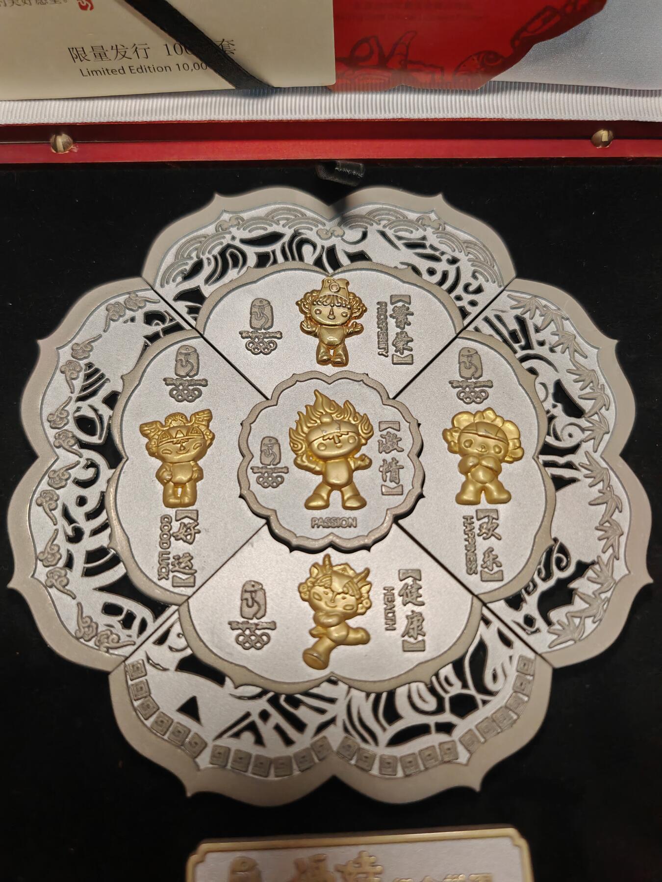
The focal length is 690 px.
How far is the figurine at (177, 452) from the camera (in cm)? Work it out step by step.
Opposite edges: (176, 412), (176, 508)
Actual size ≈ 2.9 cm
Apparent size = 508 − 412 = 96 px
Distance from the camera = focal length × actual size ÷ apparent size = 690 × 2.9 ÷ 96 = 20.8 cm
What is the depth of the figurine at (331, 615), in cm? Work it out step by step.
Opposite edges: (325, 554), (324, 669)
Actual size ≈ 3.2 cm
Apparent size = √((325 − 324)² + (669 − 554)²) = 115 px
Distance from the camera = focal length × actual size ÷ apparent size = 690 × 3.2 ÷ 115 = 19.2 cm
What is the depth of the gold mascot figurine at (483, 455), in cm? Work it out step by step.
Opposite edges: (489, 407), (489, 503)
Actual size ≈ 2.9 cm
Apparent size = 503 − 407 = 96 px
Distance from the camera = focal length × actual size ÷ apparent size = 690 × 2.9 ÷ 96 = 20.8 cm
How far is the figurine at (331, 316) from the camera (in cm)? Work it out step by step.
Opposite edges: (331, 277), (331, 365)
Actual size ≈ 2.8 cm
Apparent size = 365 − 277 = 88 px
Distance from the camera = focal length × actual size ÷ apparent size = 690 × 2.8 ÷ 88 = 22.0 cm
